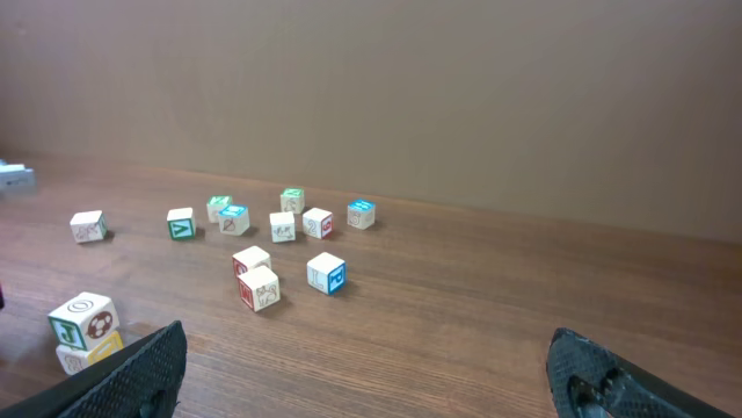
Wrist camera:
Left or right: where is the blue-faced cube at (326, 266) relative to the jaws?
left
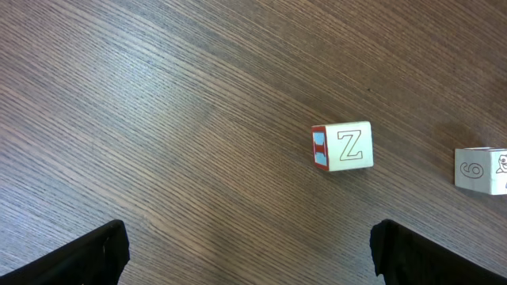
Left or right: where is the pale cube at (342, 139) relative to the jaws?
right
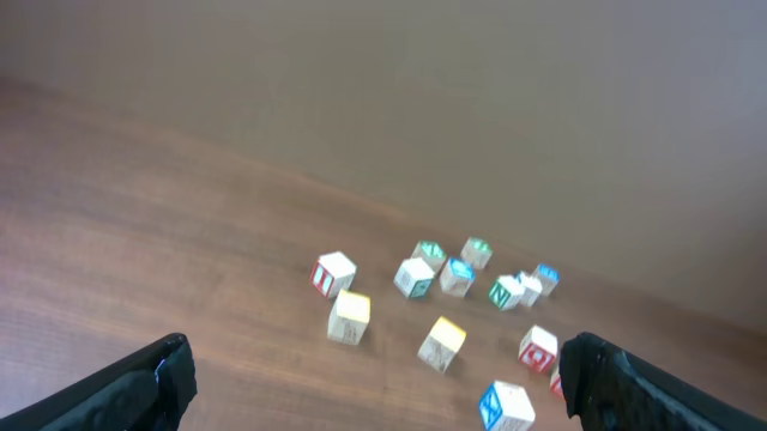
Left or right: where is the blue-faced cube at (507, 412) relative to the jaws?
right
